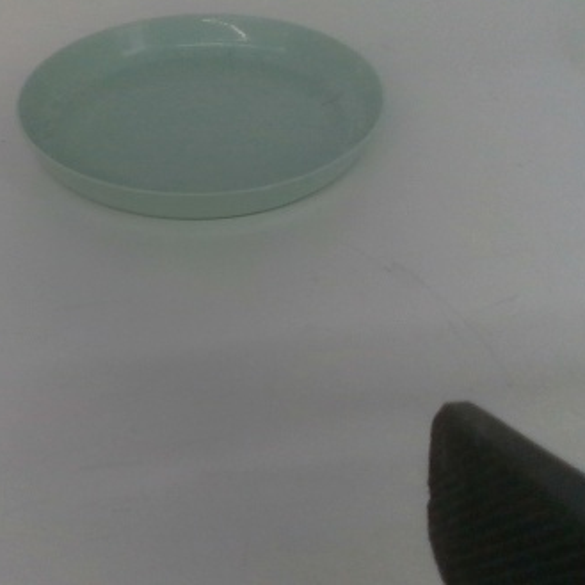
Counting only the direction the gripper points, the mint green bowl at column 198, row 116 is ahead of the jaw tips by 330 millimetres.
